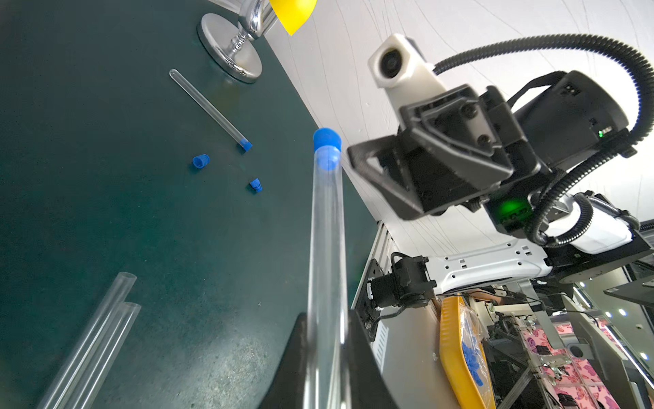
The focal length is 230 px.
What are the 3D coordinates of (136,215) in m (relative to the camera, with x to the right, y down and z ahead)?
(-0.206, 0.019, 0.253)

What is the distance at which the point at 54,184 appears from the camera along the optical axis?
0.21m

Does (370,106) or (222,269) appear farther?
(370,106)

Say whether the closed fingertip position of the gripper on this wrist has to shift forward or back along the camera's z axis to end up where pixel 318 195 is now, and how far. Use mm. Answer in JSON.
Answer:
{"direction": "forward", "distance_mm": 23}

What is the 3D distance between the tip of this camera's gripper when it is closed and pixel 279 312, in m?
0.28

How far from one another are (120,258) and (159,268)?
36 mm

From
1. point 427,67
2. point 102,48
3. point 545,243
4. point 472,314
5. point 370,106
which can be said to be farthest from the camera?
point 472,314

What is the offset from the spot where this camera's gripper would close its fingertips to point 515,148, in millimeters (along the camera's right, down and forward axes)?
(140, -83, 71)

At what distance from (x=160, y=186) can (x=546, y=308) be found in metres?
1.03

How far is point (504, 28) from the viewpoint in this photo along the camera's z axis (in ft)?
1.79

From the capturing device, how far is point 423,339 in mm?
668

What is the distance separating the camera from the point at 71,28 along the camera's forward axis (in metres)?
0.28

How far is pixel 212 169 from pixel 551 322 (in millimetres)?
982

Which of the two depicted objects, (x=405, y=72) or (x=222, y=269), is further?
(x=222, y=269)

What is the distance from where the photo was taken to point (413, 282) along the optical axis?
1.550 ft

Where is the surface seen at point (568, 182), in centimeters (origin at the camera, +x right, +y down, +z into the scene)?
(20.3, -1.1, 18.9)

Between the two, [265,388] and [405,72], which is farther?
[265,388]

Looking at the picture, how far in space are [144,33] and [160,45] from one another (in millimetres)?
23

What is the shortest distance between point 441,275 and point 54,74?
641 mm

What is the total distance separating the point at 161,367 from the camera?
217 mm

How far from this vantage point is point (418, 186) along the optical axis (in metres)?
0.20

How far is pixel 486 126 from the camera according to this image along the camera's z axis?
155 millimetres

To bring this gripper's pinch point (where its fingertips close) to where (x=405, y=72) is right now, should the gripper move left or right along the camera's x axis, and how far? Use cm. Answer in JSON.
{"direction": "right", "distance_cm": 6.9}

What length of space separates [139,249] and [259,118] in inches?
13.61

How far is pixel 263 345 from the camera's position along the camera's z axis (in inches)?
11.86

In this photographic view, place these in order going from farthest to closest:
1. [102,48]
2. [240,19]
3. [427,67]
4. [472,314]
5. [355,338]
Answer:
[472,314] → [240,19] → [102,48] → [427,67] → [355,338]

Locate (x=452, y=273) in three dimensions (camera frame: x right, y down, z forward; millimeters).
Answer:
(262, 144, 463)
